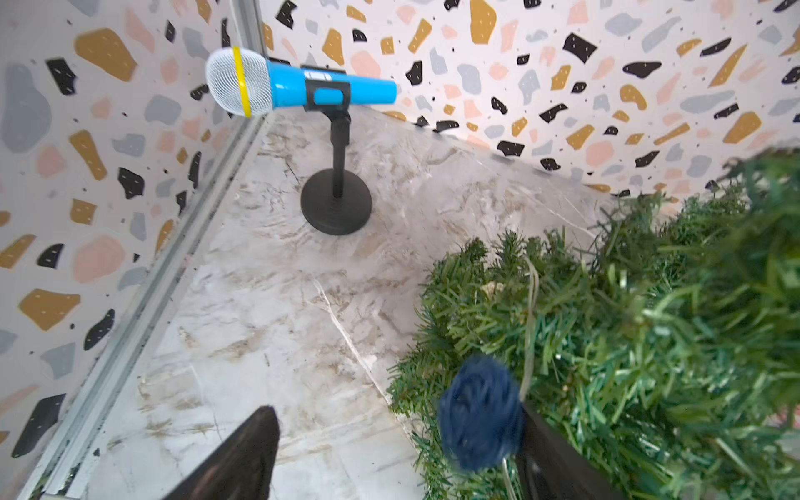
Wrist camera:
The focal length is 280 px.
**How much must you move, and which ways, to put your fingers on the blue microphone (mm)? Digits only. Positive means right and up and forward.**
(-124, +105, +223)

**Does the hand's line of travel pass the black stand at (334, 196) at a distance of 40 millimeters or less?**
nope

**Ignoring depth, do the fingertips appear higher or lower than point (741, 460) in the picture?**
higher

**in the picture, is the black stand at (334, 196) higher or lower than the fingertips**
higher

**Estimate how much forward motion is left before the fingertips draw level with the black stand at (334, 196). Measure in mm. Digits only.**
378

